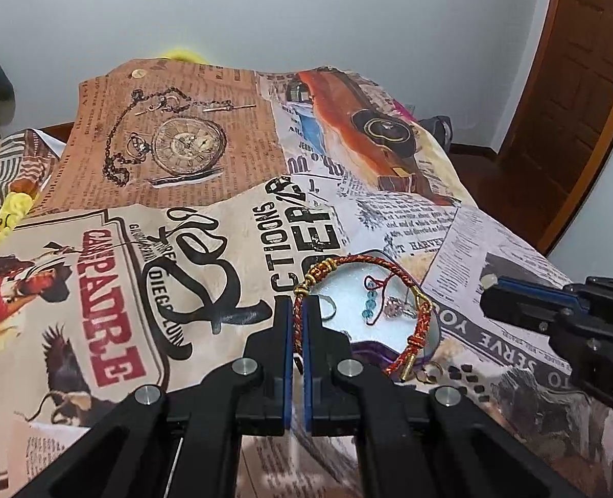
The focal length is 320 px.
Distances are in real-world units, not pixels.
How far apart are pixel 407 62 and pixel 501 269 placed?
1.489m

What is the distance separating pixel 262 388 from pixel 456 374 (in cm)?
19.0

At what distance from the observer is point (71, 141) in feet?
1.409

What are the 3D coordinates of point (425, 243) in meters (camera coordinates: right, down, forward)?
(0.123, -0.004, 0.309)

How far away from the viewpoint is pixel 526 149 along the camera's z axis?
160.2cm

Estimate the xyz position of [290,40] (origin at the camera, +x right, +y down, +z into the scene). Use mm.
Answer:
(-65, -917, 1165)

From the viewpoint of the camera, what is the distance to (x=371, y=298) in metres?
0.226

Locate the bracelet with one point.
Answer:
(422,322)

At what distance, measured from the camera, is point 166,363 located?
0.196m

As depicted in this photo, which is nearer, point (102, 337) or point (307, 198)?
point (102, 337)

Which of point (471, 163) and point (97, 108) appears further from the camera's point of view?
point (471, 163)

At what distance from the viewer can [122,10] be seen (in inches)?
32.84

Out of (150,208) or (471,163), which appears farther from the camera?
(471,163)

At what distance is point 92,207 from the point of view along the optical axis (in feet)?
1.205

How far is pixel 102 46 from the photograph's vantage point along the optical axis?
0.914 m

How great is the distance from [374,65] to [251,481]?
1.633 meters

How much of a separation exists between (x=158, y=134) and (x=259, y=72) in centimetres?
40.3

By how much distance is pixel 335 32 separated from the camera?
1175 millimetres
